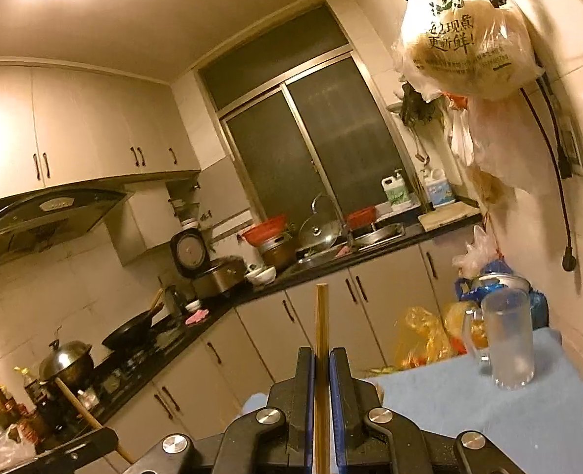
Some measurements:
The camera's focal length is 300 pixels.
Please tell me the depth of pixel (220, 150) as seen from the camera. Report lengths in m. 2.16 meters
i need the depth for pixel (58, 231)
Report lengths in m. 1.23 meters
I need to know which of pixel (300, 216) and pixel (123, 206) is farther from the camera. pixel (300, 216)
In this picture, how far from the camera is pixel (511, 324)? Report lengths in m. 0.34 meters
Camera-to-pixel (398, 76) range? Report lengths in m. 1.68 meters
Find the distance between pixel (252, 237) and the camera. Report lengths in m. 1.98 meters
